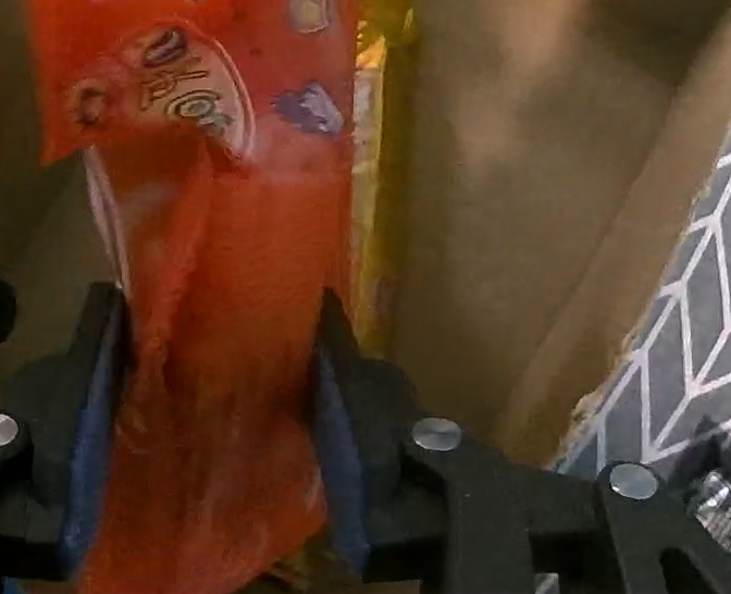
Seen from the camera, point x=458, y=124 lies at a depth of 25.3 cm.
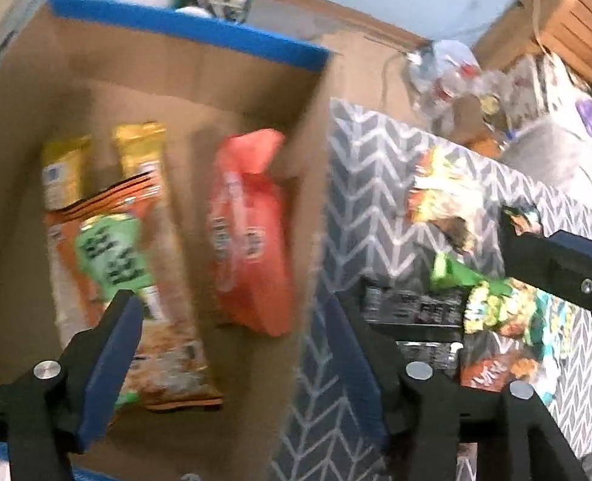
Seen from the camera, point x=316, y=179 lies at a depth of 21.8 cm.
